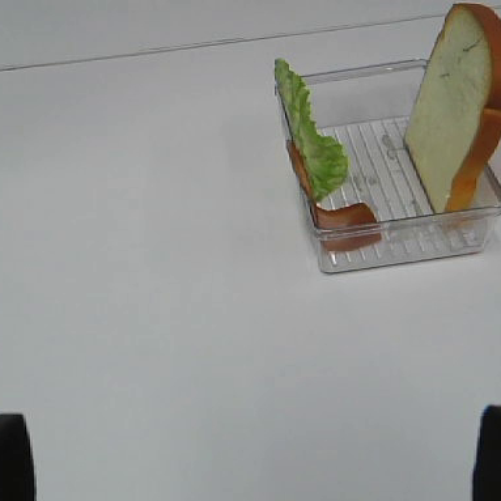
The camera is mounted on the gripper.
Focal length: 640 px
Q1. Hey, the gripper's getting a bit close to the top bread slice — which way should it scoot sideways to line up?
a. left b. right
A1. b.

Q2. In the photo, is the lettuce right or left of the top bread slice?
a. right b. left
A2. b.

